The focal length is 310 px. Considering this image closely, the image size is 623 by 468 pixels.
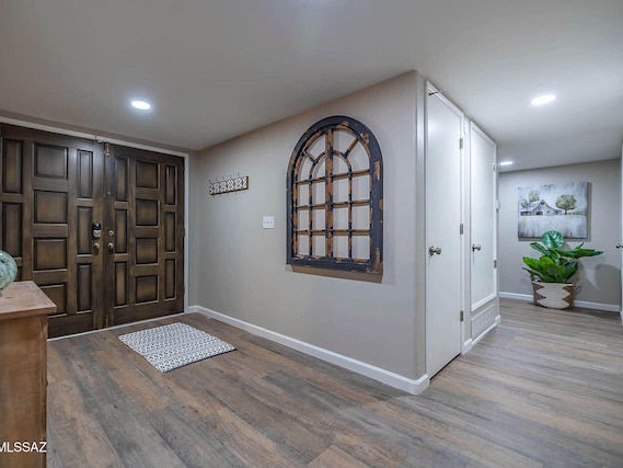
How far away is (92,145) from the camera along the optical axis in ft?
11.0

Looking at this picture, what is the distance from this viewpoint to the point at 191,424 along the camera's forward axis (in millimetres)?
1791

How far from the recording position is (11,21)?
1611mm

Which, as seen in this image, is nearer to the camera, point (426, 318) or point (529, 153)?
point (426, 318)

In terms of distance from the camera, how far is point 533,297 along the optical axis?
5.04 m

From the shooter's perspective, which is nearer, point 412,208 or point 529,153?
point 412,208

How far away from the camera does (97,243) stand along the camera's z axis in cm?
338

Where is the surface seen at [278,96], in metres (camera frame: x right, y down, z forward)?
(-0.27, -1.13, 2.57)

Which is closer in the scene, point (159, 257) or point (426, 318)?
point (426, 318)

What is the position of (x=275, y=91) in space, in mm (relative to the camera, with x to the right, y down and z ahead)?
(-288, -1125, 2473)

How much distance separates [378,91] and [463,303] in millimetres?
2011

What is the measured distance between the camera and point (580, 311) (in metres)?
4.56

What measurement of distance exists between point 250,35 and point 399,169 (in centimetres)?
128

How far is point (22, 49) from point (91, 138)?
1610 millimetres

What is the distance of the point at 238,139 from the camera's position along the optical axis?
3.64 m

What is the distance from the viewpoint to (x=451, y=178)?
8.88 ft

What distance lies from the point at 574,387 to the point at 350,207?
2.06 m

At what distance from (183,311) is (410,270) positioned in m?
3.20

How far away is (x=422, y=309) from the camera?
2.24 meters

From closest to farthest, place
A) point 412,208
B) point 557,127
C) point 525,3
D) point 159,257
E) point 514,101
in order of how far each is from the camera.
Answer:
point 525,3, point 412,208, point 514,101, point 557,127, point 159,257

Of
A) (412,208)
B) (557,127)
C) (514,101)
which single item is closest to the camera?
(412,208)

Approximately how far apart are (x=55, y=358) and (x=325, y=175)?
280 centimetres

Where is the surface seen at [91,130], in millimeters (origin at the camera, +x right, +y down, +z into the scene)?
(-2387, -1115, 3328)
